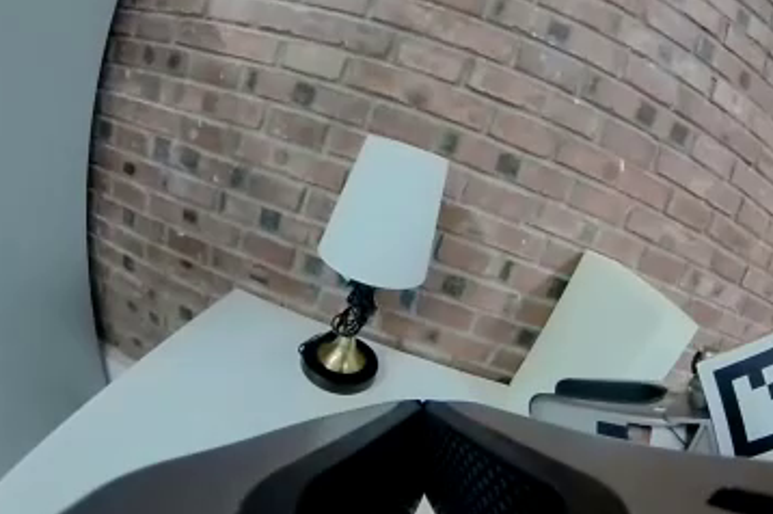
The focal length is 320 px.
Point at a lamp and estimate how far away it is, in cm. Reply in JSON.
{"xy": [378, 238], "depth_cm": 39.4}
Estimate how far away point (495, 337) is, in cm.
62.6
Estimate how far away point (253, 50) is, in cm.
48.4
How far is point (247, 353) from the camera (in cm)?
47.5
